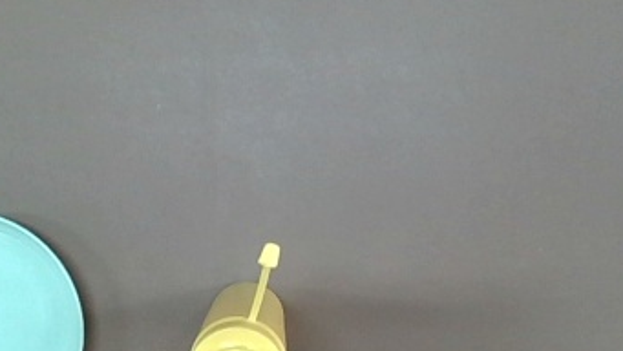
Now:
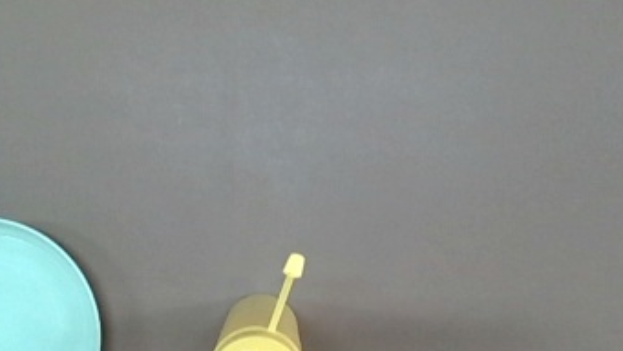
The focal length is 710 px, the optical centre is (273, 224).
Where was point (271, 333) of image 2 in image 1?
[251, 323]
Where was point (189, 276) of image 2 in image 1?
[172, 265]
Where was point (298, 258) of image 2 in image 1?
[274, 248]
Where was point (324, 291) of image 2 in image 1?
[310, 276]
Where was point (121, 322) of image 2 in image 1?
[104, 313]
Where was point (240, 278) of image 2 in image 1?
[224, 266]
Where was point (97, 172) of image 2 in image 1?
[76, 161]
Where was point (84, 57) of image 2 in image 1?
[59, 44]
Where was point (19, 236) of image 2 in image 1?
out of view
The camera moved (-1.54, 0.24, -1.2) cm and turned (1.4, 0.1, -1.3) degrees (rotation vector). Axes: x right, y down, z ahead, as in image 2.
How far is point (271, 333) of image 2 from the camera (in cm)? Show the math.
Match in image 1: (251, 323)
Lens distortion: small
Without the rotation = (251, 323) rotated by (-1.4, -0.1, 1.3) degrees = (247, 340)
Parallax in x = 247 - 271 = -24 px
Pixels from centre = 247 - 273 = -26 px
Depth = (focal length · move right - pixels from centre · move ahead) / parallax = (710 · (-1.54) - (-26) · (-1.2)) / (-24) = (-1093.4 - 31.2) / (-24) = -1124.6 / (-24) = 46.9 cm
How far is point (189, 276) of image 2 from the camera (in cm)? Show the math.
Match in image 1: (172, 265)
Lens distortion: small
Without the rotation = (172, 265) rotated by (-1.4, -0.1, 1.3) degrees = (169, 280)
Parallax in x = 169 - 189 = -20 px
Pixels from centre = 169 - 273 = -104 px
Depth = (focal length · move right - pixels from centre · move ahead) / parallax = (710 · (-1.54) - (-104) · (-1.2)) / (-20) = (-1093.4 - 124.8) / (-20) = -1218.2 / (-20) = 60.9 cm
